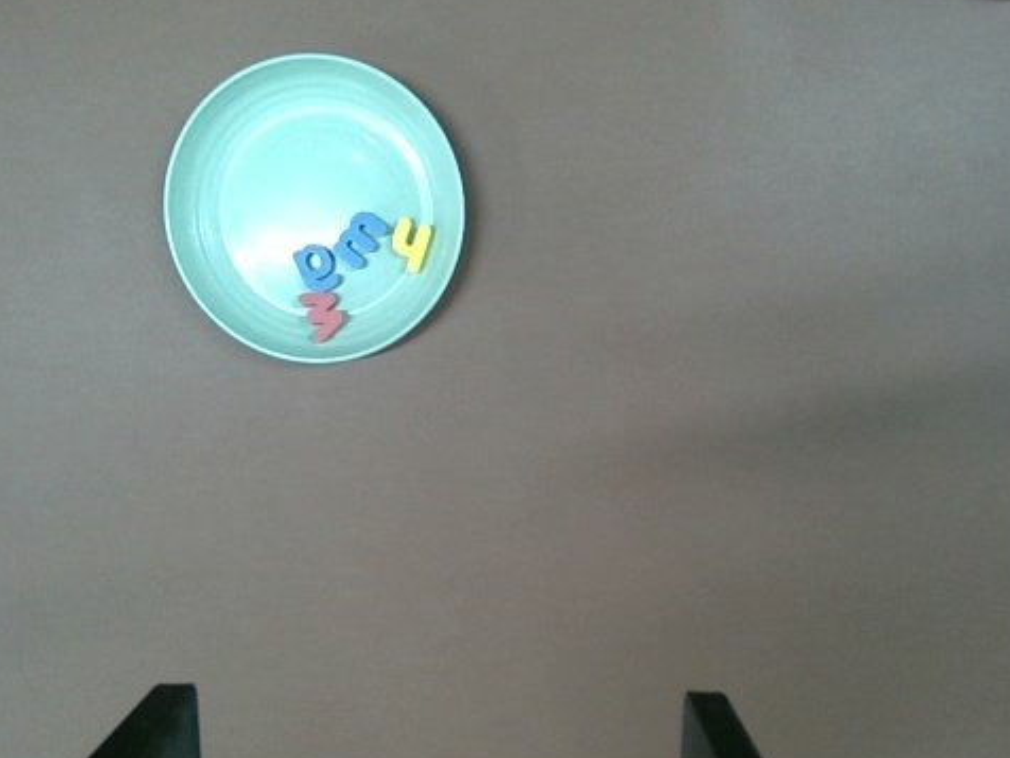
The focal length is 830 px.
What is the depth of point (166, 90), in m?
0.553
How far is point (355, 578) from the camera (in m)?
0.609
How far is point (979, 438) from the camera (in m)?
0.592
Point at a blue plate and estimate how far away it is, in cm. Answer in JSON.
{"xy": [310, 168], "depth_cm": 55.7}
